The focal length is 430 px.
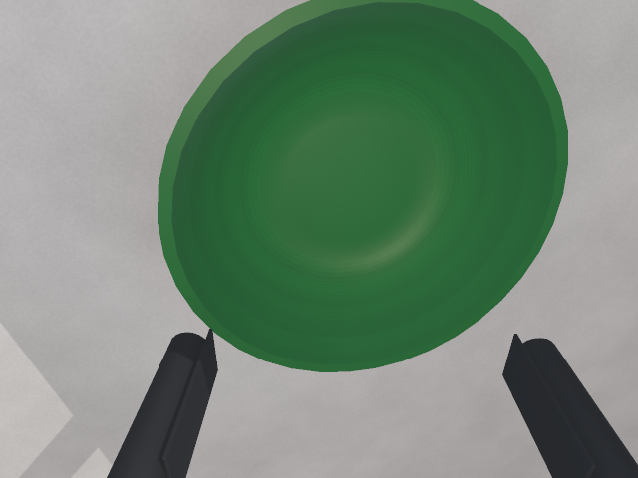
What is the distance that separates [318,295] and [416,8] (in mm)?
83

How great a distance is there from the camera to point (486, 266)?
0.128 m

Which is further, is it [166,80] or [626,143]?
[626,143]

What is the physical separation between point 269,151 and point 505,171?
0.065 m

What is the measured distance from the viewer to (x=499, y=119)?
11.1cm

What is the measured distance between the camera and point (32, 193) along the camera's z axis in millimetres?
113

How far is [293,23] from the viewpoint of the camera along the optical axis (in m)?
0.079

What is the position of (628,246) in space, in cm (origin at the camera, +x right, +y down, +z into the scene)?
(12.0, 0.3, 16.6)

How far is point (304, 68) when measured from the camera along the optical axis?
10.1 centimetres

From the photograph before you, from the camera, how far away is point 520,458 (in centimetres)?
23.0

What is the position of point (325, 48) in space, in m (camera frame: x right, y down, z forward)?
(0.001, -0.043, 0.097)

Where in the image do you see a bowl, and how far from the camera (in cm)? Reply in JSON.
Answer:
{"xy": [362, 180], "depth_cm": 12.6}

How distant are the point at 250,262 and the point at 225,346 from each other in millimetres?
44

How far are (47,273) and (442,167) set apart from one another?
0.394 ft

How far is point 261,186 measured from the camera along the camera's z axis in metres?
0.121

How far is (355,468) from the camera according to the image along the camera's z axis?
0.205 m

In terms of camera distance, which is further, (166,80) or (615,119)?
(615,119)

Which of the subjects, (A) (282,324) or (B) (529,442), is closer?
(A) (282,324)
